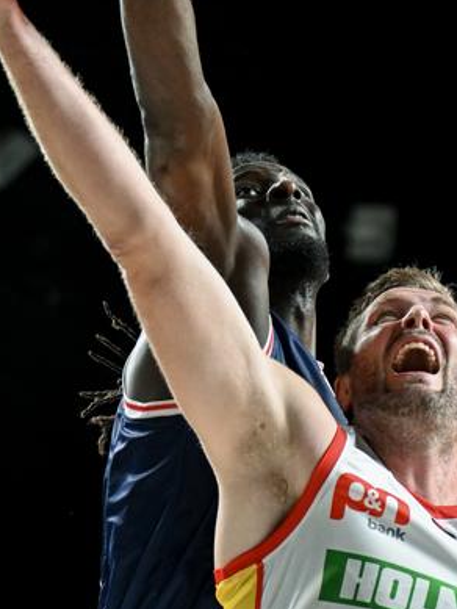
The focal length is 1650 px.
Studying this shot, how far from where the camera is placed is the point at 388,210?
11276 millimetres

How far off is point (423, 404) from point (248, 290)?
40cm

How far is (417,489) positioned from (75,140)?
1.05 metres

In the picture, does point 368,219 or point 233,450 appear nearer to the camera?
point 233,450

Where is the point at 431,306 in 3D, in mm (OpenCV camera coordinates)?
(381, 3, 3095)

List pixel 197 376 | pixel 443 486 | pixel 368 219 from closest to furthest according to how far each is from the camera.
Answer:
pixel 197 376, pixel 443 486, pixel 368 219

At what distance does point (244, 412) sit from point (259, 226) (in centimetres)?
112

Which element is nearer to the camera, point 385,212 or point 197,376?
point 197,376

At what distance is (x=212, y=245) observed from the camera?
306cm

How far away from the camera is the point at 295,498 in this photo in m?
2.58

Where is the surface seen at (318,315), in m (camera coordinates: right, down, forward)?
(0.62, 0.08, 11.34)

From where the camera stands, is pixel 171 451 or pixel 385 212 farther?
pixel 385 212

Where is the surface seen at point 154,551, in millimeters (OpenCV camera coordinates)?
(-142, 472, 3127)

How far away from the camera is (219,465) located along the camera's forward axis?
8.22ft

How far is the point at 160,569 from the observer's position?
3119 millimetres

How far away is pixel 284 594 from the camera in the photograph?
8.32 ft

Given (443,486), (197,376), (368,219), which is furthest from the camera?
(368,219)

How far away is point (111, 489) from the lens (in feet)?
10.6

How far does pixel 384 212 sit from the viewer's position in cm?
1127

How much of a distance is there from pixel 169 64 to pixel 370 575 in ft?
3.38

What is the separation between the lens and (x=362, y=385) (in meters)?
3.00

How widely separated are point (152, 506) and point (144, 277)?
97 cm

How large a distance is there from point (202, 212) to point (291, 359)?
0.38m
